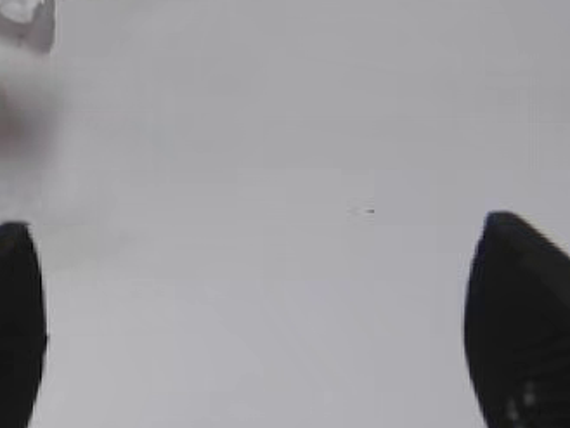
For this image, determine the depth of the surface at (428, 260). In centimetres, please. 35.3
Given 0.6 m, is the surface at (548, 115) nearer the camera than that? yep
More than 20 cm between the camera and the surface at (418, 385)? yep
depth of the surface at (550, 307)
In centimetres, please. 9.6
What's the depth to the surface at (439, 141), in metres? 0.384
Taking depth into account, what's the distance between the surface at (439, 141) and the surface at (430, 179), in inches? 0.8
